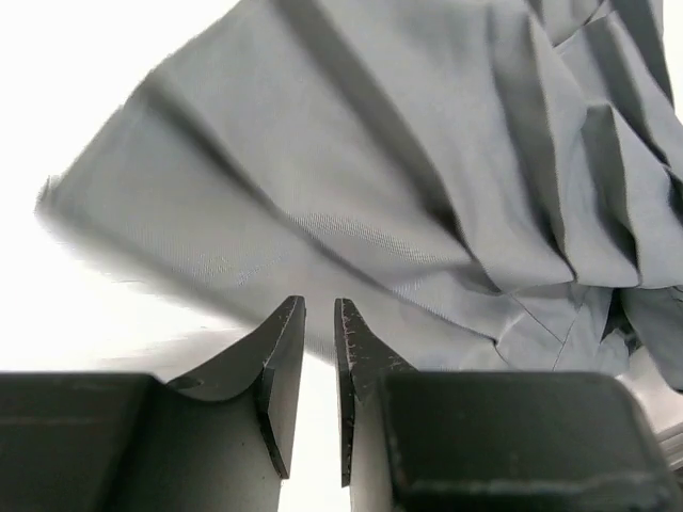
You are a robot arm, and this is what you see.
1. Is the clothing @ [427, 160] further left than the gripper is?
No.
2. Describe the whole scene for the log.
A piece of grey fabric lies on a bright white surface, flatter on the left and bunched into folds on the right. Two dark gripper fingers come in from the bottom edge, with a narrow gap between their tips. Nothing appears to be held between them.
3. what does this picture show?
A wrist-camera view of two dark gripper fingers in front of a folded grey cloth on a white surface.
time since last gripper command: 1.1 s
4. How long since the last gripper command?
1.1 s
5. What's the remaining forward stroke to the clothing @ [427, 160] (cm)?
About 9.1 cm.
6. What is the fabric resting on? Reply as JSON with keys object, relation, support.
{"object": "grey fabric", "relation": "on", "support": "white surface"}
